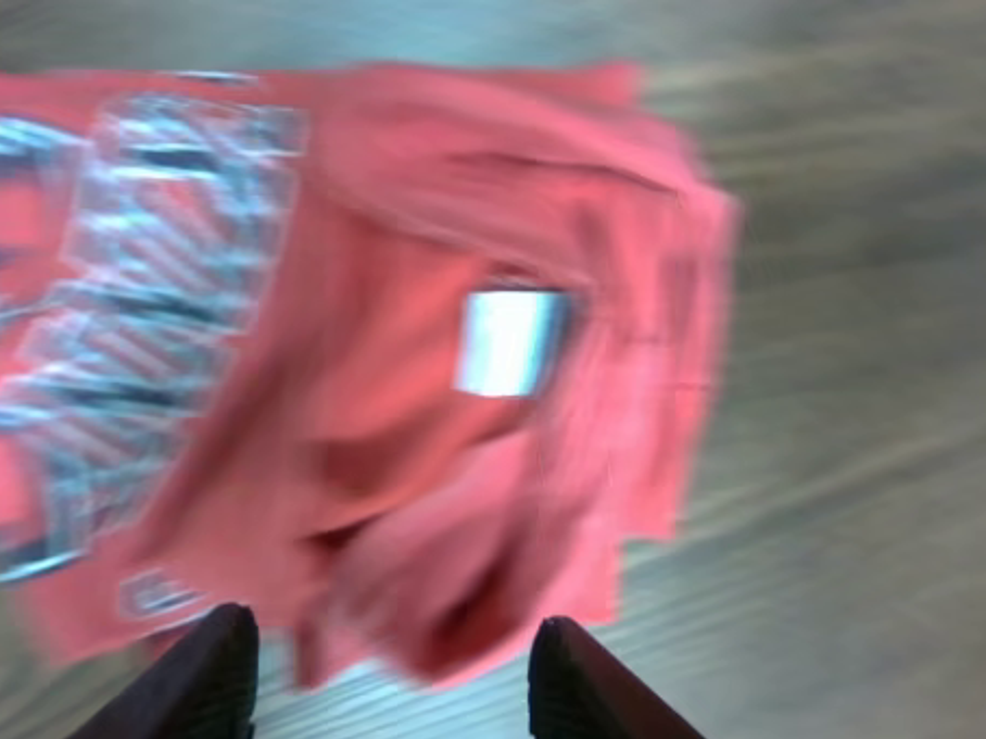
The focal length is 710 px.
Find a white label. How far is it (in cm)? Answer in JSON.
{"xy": [511, 316], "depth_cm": 19.6}
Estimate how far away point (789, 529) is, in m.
0.293
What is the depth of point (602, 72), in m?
0.231
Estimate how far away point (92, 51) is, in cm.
22.0
